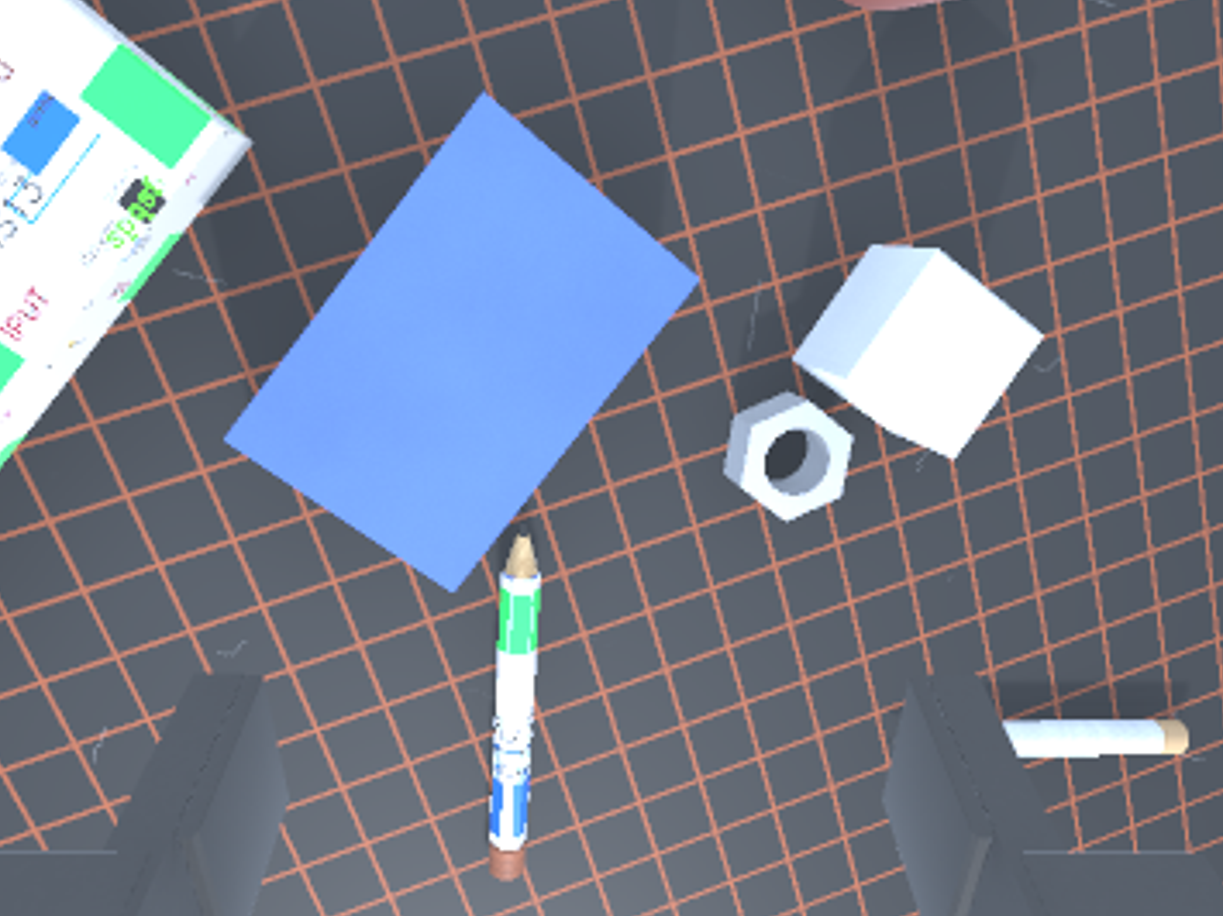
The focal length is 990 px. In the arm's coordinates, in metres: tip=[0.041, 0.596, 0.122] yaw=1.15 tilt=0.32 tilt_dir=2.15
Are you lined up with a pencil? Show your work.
Pencil: at (515, 711)
Where the gripper would land: (500, 494)
Error right in the picture ≈ 0.005 m
Error up in the picture ≈ -0.062 m
Picture right, in the arm's axes = (cos(yaw), sin(yaw)) = (cos(1.15), sin(1.15)) = (0.408, 0.913)
Picture up, in the arm's axes = (-sin(yaw), cos(yaw)) = (-0.913, 0.408)
Move = error right × picture right + error up × picture up = 0.005 × (0.408, 0.913) + (-0.062) × (-0.913, 0.408) = (0.059, -0.021) m
New position = tip + move = (0.041, 0.596) + (0.059, -0.021) = (0.100, 0.575) m
Length of the move = √(0.059² + (-0.021)²) = 0.063 m
Lined up (within 0.02 m)? 0.063 ≥ 0.02, so no
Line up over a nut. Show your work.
Nut: at (811, 473)
Where the gripper would land: (500, 494)
Error right in the picture ≈ 0.079 m
Error up in the picture ≈ -0.006 m (measured parallel to the ground, though from here the point appears above the landing spot)
Picture right, in the arm's axes = (cos(yaw), sin(yaw)) = (cos(1.15), sin(1.15)) = (0.408, 0.913)
Picture up, in the arm's axes = (-sin(yaw), cos(yaw)) = (-0.913, 0.408)
Move = error right × picture right + error up × picture up = 0.079 × (0.408, 0.913) + (-0.006) × (-0.913, 0.408) = (0.038, 0.070) m
New position = tip + move = (0.041, 0.596) + (0.038, 0.070) = (0.079, 0.666) m
Length of the move = √(0.038² + 0.070²) = 0.080 m
Lined up to begin with (within 0.02 m)? 0.080 ≥ 0.02, so no
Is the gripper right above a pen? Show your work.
Pen: at (1097, 738)
Where the gripper would land: (500, 494)
Error right in the picture ≈ 0.168 m
Error up in the picture ≈ -0.086 m
Picture right, in the arm's axes = (cos(yaw), sin(yaw)) = (cos(1.15), sin(1.15)) = (0.408, 0.913)
Picture up, in the arm's axes = (-sin(yaw), cos(yaw)) = (-0.913, 0.408)
Move = error right × picture right + error up × picture up = 0.168 × (0.408, 0.913) + (-0.086) × (-0.913, 0.408) = (0.147, 0.118) m
New position = tip + move = (0.041, 0.596) + (0.147, 0.118) = (0.188, 0.714) m
Length of the move = √(0.147² + 0.118²) = 0.189 m
Lined up (within 0.02 m)? 0.189 ≥ 0.02, so no
